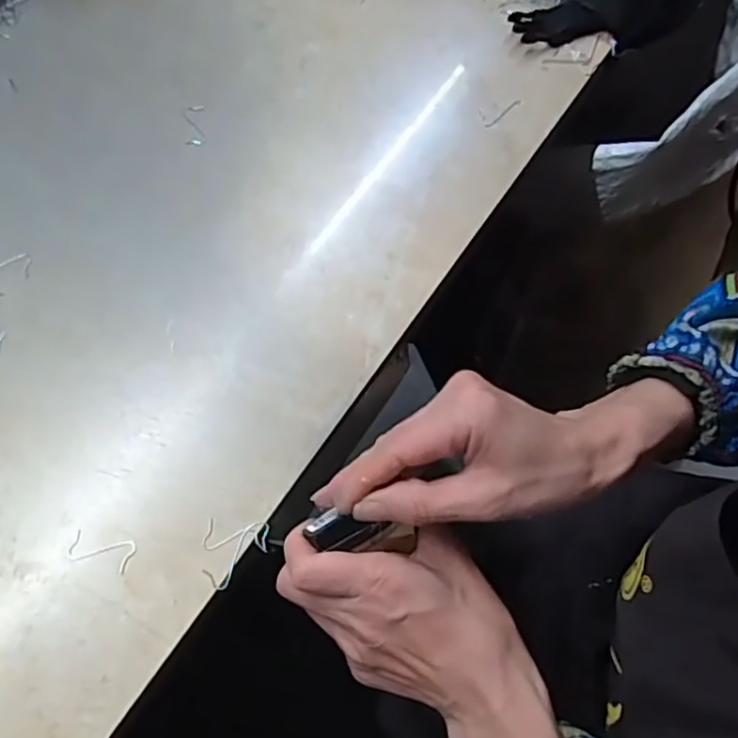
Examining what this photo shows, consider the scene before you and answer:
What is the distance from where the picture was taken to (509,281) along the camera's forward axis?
698mm

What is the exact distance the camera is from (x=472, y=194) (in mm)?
438

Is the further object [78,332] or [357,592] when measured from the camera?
[78,332]

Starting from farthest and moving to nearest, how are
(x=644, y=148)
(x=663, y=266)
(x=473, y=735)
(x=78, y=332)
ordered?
(x=663, y=266) > (x=644, y=148) > (x=78, y=332) > (x=473, y=735)

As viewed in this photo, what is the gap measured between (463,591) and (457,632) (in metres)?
0.020

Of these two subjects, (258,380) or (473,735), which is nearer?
(473,735)

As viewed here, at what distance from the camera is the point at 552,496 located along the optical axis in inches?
11.28

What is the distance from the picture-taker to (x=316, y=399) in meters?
0.368

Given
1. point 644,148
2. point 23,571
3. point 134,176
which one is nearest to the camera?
point 23,571

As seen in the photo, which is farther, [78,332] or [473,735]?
[78,332]

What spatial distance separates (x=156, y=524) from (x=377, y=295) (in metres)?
0.190

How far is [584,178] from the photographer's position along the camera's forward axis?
55.5cm

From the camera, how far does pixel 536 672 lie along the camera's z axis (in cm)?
28.9

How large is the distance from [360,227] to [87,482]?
0.233 meters

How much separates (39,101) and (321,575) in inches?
15.74

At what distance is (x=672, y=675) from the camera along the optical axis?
0.278 m

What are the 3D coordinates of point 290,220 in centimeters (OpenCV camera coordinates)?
(-5.3, -9.5, 42.1)

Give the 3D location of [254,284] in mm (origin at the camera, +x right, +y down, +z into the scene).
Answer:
(-74, -52, 404)

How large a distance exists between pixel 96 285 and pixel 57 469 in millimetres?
123

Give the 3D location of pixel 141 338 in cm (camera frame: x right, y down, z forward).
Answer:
(-14.2, -1.7, 38.6)

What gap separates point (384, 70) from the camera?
1.627 feet

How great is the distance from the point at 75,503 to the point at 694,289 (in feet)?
2.283

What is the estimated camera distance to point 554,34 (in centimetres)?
49.6
